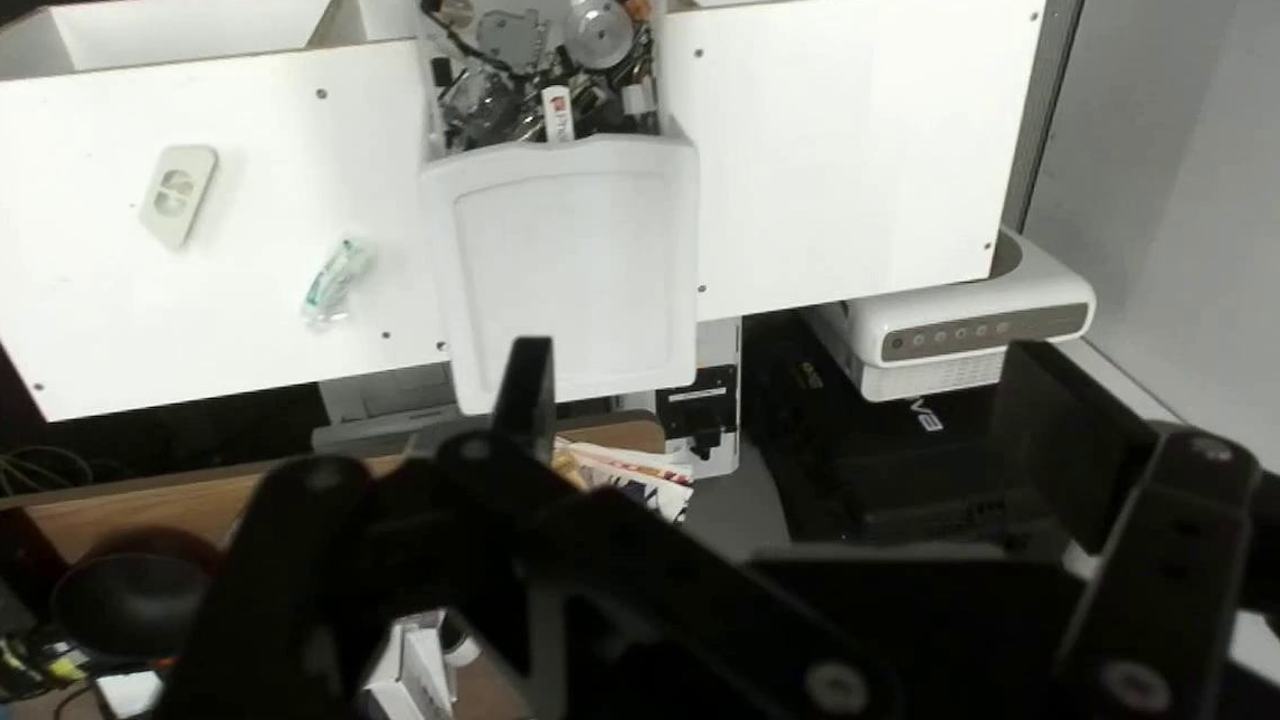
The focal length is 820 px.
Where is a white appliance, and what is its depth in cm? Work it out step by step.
Location: (913, 341)
Edge pixels: (843, 369), (1075, 274)
Size in pixels = sqrt((1075 - 843)^2 + (369 - 274)^2) = 251 px
Physical size ≈ 38.1 cm
Depth = focal length * physical size / size in pixels = 820 * 38.1 / 251 = 124.5 cm
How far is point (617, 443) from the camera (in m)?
0.88
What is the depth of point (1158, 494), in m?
0.10
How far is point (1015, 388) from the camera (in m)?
0.15
